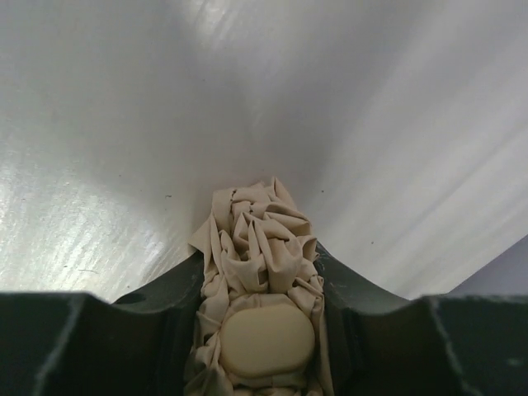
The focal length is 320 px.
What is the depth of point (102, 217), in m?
0.107
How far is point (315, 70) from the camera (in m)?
0.106
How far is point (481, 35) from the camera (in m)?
0.131
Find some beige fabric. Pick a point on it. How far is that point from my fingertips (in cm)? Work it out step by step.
Where the fingertips would meet: pixel (260, 236), depth ≈ 14.9 cm
Beige fabric: pixel (256, 239), depth ≈ 10.0 cm
Forward = object depth - fingertip depth = 10.0 - 14.9 = -4.9 cm
Right of the fingertips ≈ -0.1 cm
Down from the fingertips ≈ -0.5 cm
Distance = √(forward² + right² + down²) = √((-4.9)² + (-0.1)² + (-0.5)²) = 4.9 cm
